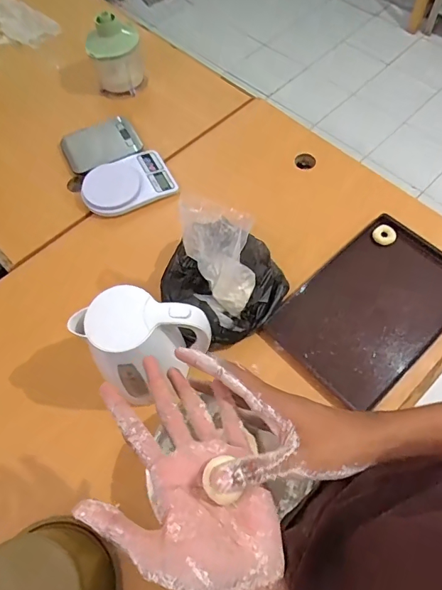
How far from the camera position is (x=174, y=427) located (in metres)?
0.352

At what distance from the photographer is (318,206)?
1.013 m

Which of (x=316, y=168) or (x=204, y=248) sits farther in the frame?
(x=316, y=168)

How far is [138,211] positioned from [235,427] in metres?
0.683

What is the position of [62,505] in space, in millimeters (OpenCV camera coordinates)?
(-252, 335, 688)

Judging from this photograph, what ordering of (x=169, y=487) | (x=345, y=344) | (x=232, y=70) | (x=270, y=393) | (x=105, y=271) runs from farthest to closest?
(x=232, y=70)
(x=105, y=271)
(x=345, y=344)
(x=270, y=393)
(x=169, y=487)

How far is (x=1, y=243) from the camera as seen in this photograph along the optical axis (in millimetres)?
915

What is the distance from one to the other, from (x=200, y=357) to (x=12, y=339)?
1.941 feet

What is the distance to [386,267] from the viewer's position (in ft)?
2.890

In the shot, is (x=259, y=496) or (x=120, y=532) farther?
(x=259, y=496)

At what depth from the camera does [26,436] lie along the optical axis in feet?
2.450

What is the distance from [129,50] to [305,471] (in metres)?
1.050

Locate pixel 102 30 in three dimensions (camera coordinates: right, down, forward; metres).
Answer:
(-0.275, -0.615, 1.003)

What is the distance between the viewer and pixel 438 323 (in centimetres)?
82.0

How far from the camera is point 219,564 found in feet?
0.947

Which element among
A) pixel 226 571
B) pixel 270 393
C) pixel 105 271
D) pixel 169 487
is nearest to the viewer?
pixel 226 571

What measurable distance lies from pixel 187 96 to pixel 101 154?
0.286 metres

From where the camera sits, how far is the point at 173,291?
2.620 ft

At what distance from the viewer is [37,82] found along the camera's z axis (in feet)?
3.749

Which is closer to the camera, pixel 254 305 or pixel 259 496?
pixel 259 496

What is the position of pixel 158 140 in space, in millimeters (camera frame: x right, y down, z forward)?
(-159, -390, 1090)

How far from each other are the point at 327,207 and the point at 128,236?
0.462 m

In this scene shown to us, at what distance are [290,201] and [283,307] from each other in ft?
1.015
